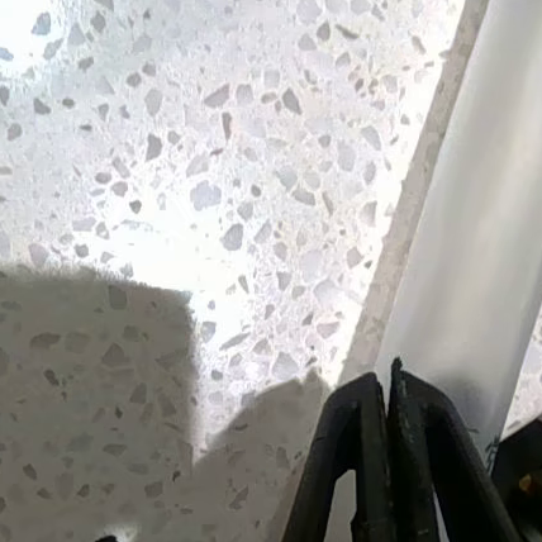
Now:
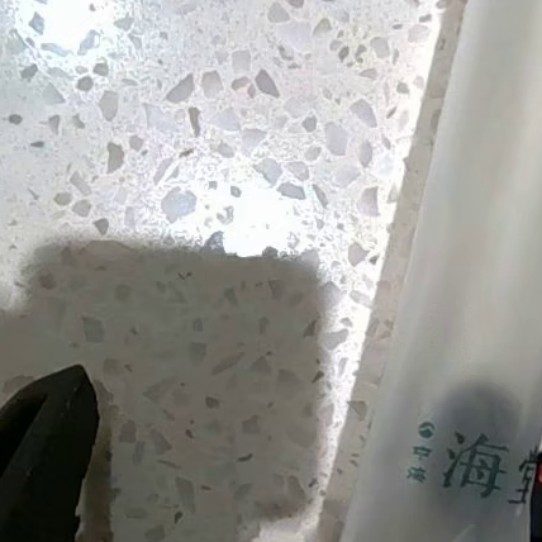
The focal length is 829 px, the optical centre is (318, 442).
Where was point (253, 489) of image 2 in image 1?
[245, 456]
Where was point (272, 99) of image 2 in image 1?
[295, 115]
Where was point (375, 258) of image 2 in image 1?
[369, 263]
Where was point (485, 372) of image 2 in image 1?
[463, 364]
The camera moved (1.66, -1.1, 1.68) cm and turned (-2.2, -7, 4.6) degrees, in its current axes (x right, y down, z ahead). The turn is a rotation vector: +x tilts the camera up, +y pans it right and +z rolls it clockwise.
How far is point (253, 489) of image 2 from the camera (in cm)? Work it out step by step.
Match in image 1: (245, 456)
Lens distortion: small
Without the rotation = (245, 456) rotated by (2.2, 7, -4.6) degrees = (346, 426)
Parallax in x = 346 − 253 = 93 px
Pixels from centre = 346 − 318 = 28 px
Depth = (focal length × move right − pixels from centre × move ahead) / parallax = (829 × 1.66 − 28 × 1.68) / 93 = (1376.14 − 47.04) / 93 = 1329.1 / 93 = 14.3 cm
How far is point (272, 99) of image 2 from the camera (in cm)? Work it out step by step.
Match in image 1: (295, 115)
Lens distortion: small
Without the rotation = (295, 115) rotated by (2.2, 7, -4.6) degrees = (369, 76)
Parallax in x = 369 − 272 = 97 px
Pixels from centre = 369 − 318 = 51 px
Depth = (focal length × move right − pixels from centre × move ahead) / parallax = (829 × 1.66 − 51 × 1.68) / 97 = (1376.14 − 85.68) / 97 = 1290.46 / 97 = 13.3 cm
